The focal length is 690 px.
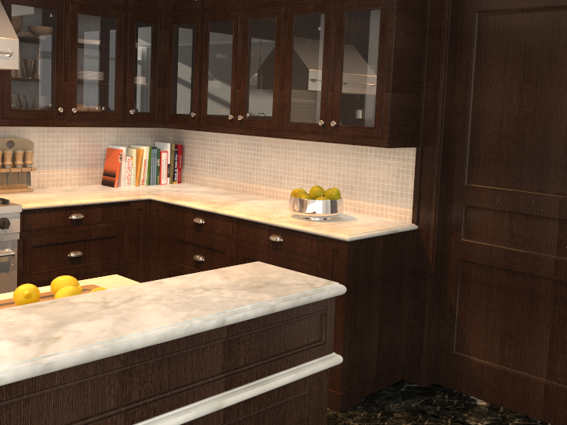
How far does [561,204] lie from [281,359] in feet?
7.30

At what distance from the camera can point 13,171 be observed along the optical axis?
4384 millimetres

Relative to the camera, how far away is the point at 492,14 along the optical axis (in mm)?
3535

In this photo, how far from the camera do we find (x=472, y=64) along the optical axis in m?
3.63

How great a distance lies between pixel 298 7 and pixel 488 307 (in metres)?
2.00

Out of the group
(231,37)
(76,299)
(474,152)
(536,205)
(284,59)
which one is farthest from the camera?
(231,37)

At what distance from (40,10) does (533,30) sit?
2.88 meters

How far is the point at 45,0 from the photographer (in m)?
4.20

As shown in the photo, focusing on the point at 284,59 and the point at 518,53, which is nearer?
the point at 518,53

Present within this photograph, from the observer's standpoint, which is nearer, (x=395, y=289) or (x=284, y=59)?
(x=395, y=289)

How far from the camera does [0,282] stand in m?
3.93

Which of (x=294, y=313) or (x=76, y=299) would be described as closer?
(x=76, y=299)

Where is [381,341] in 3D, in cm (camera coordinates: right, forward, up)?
(53, 378, -70)

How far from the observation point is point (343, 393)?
356cm

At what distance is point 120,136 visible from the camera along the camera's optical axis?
199 inches

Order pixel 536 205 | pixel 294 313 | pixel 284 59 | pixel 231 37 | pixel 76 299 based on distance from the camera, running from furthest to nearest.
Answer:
pixel 231 37 → pixel 284 59 → pixel 536 205 → pixel 294 313 → pixel 76 299

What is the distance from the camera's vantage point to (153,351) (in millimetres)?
1379

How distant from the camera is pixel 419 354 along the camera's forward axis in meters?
3.93

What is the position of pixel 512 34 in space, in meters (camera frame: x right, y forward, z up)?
(1.18, 3.47, 0.91)

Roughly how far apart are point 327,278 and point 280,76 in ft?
4.28

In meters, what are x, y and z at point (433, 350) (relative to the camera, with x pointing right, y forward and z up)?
(0.85, 3.93, -0.78)

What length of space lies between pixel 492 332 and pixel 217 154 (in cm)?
233

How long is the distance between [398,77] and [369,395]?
1.71 meters
